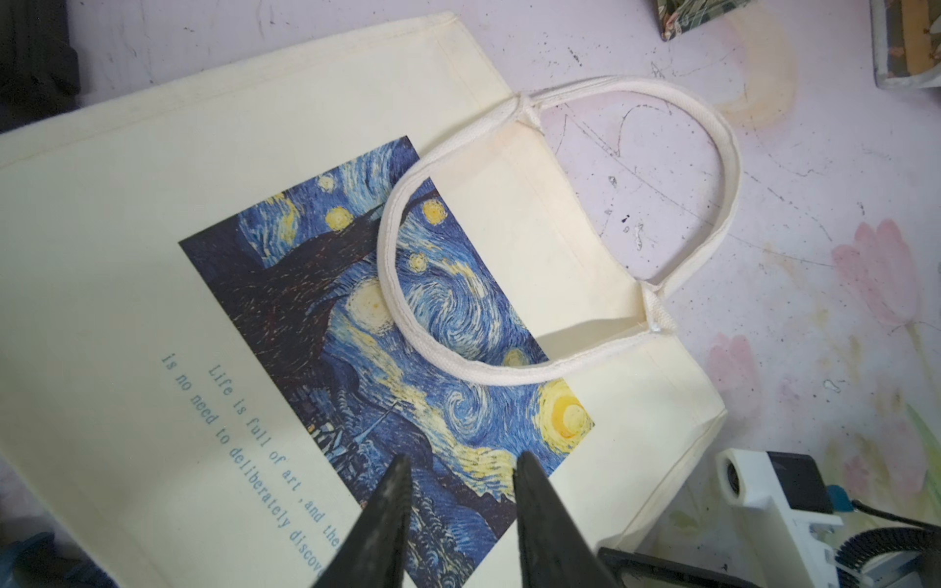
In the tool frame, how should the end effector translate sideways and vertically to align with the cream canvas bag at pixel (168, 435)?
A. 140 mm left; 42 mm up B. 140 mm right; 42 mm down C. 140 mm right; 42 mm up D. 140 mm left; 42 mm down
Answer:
D.
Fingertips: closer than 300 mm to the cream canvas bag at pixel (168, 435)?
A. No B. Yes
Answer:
B.
